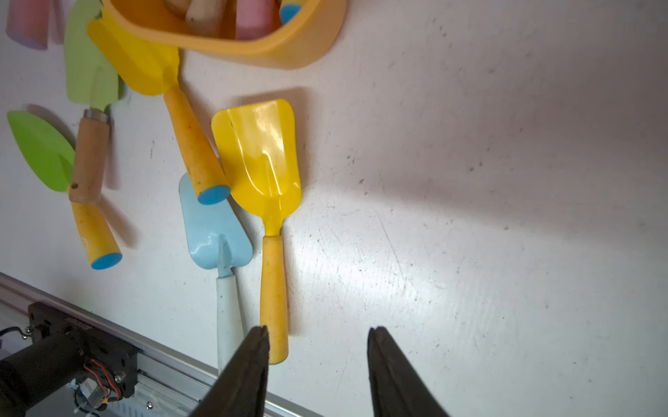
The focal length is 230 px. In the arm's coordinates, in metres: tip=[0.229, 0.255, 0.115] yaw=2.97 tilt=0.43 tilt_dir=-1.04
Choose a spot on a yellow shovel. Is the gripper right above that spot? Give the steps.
Yellow shovel: pixel (269, 217)
Spot straight below the gripper: (361, 255)
Gap right in the picture ≈ -0.080 m
Gap up in the picture ≈ 0.027 m
Picture right, in the arm's axes = (cos(yaw), sin(yaw)) = (cos(2.97), sin(2.97)) = (-0.985, 0.171)
Picture up, in the arm's axes = (-sin(yaw), cos(yaw)) = (-0.171, -0.985)
Move = gap right * picture right + gap up * picture up = -0.080 * (-0.985, 0.171) + 0.027 * (-0.171, -0.985) = (0.074, -0.040) m
Target = tip + move = (0.229, 0.255) + (0.074, -0.040) = (0.303, 0.215) m
Distance to move = sqrt(0.074^2 + (-0.040)^2) = 0.084 m
Lined up (within 0.02 m)? 0.084 >= 0.02, so no
